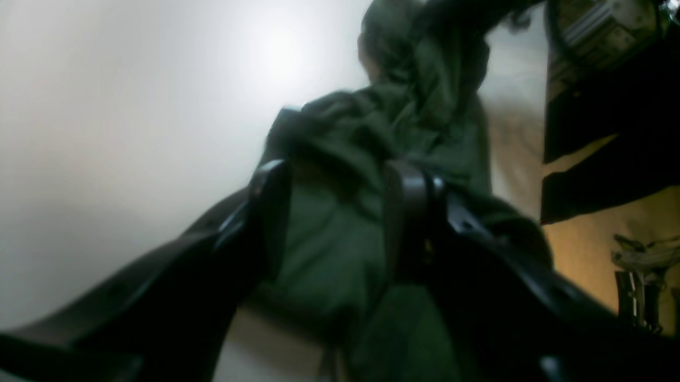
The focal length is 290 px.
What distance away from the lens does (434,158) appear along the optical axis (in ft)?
0.938

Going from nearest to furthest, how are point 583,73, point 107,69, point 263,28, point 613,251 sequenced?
point 107,69
point 263,28
point 583,73
point 613,251

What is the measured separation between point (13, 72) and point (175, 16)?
12.5cm

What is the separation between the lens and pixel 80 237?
18.0 cm

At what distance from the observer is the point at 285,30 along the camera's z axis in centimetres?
30.6

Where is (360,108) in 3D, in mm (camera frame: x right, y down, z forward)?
(20, -78, 278)

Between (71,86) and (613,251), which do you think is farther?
(613,251)

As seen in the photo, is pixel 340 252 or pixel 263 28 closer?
pixel 340 252

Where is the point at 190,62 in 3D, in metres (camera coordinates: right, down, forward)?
(-0.128, -0.111, 0.252)

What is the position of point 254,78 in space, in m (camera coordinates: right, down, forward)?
(-0.079, -0.103, 0.269)

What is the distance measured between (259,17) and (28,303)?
0.960 feet

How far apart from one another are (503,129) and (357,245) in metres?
0.272

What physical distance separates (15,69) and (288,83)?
0.195 m

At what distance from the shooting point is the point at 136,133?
0.215 meters

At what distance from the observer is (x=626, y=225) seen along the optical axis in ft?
6.113

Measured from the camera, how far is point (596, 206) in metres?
0.845

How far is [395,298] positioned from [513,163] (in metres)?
0.246

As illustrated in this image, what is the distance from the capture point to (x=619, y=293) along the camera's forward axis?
161.0 centimetres

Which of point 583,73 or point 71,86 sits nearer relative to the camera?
point 71,86

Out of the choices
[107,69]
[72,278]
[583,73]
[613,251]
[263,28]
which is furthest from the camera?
[613,251]

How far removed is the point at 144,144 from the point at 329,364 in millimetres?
204

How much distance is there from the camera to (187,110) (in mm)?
235

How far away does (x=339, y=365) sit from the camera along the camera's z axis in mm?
201
